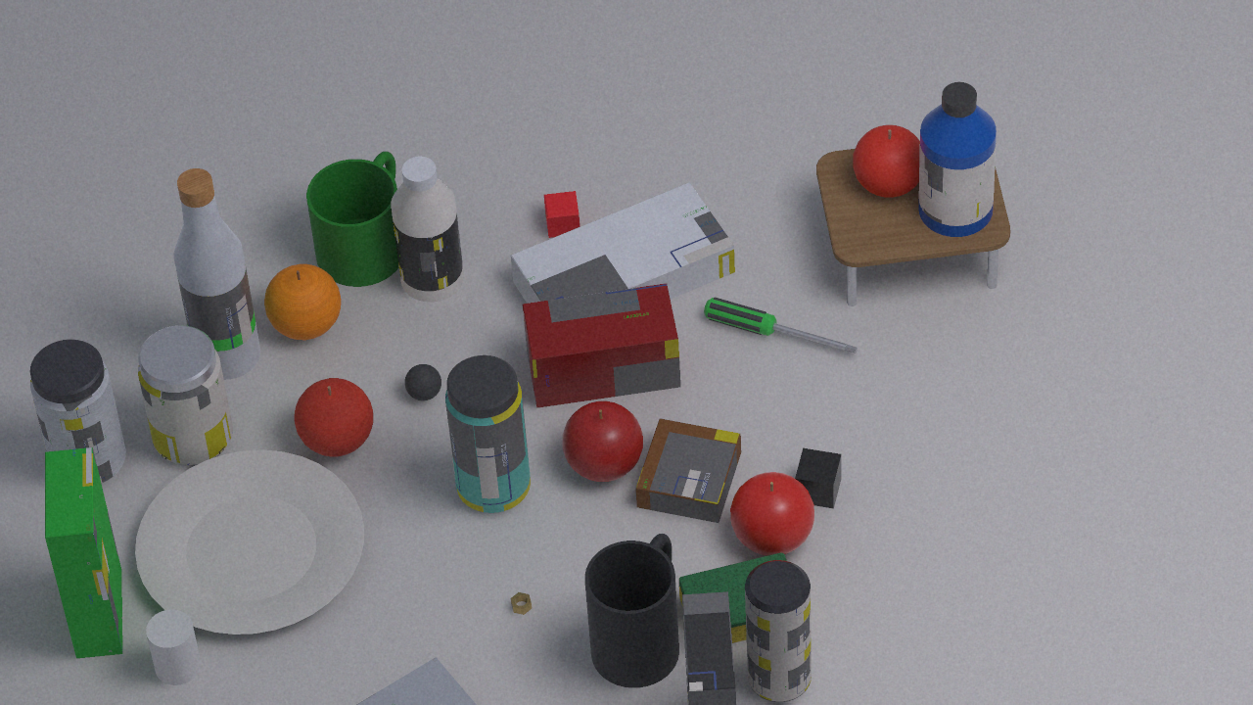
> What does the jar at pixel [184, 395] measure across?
It measures about 0.07 meters.
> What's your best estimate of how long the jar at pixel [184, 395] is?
Roughly 0.13 meters at its longest.
